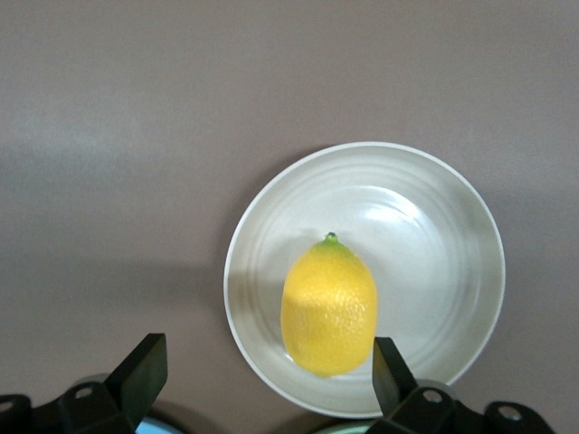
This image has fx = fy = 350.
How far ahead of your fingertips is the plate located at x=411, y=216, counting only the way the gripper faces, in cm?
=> Roughly 9 centimetres ahead of the tips.
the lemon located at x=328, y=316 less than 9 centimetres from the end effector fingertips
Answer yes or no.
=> Yes
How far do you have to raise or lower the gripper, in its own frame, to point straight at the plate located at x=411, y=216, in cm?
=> The gripper should go 6 centimetres up.
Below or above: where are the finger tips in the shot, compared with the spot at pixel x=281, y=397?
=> In the shot, the finger tips are above the spot at pixel x=281, y=397.
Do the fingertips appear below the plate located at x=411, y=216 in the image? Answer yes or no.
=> Yes.
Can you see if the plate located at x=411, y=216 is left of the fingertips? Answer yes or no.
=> No
